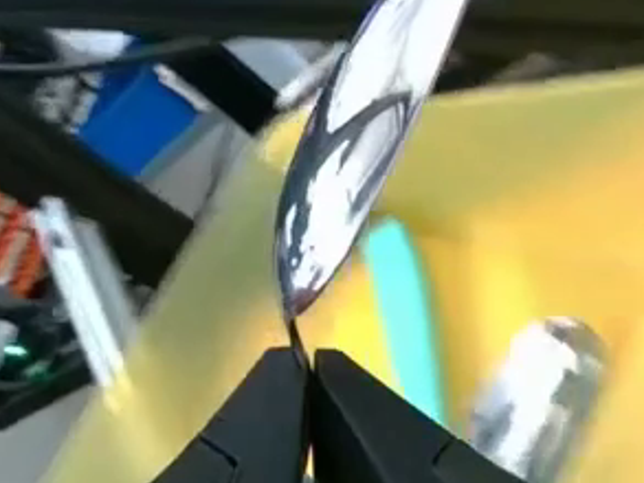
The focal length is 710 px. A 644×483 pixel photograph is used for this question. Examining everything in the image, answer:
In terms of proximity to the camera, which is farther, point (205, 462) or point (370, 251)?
point (370, 251)

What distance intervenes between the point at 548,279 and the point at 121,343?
18.0cm

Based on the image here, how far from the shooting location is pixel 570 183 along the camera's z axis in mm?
194

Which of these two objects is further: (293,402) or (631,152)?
(631,152)

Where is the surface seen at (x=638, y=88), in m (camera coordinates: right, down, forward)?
(0.061, -0.029, 0.146)

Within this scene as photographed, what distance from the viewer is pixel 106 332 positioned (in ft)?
0.998

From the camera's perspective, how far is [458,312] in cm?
24.2

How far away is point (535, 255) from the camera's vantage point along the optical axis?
0.760 feet

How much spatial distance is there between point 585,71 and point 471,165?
5.7 centimetres

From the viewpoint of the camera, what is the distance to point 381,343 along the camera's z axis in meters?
0.255

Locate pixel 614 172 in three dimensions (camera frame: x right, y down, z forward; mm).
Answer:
(68, -16, 178)

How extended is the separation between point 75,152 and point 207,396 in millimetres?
120

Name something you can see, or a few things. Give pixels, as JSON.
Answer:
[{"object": "bowl", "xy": [295, 308]}, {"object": "spoon", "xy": [372, 80]}]

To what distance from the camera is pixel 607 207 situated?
19.4 cm

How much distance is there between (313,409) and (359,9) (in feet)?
0.547

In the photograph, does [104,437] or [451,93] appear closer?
[104,437]

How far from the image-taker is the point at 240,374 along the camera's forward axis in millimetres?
284

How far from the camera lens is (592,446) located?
11.0 centimetres
